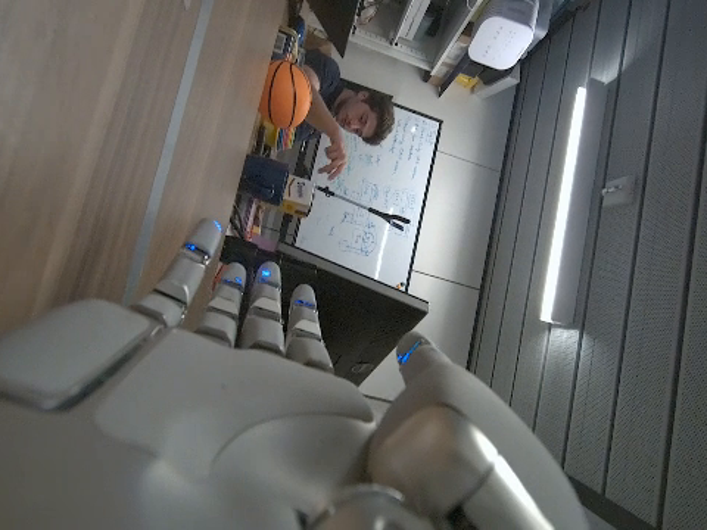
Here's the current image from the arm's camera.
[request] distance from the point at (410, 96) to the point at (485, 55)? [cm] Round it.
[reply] 61 centimeters
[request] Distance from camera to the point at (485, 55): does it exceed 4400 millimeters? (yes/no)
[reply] No
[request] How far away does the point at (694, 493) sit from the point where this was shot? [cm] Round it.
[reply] 113 centimeters
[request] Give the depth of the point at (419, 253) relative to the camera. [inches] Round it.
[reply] 95 inches
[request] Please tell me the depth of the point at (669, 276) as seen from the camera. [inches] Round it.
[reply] 54 inches
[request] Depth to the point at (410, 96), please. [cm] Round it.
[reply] 249 centimeters
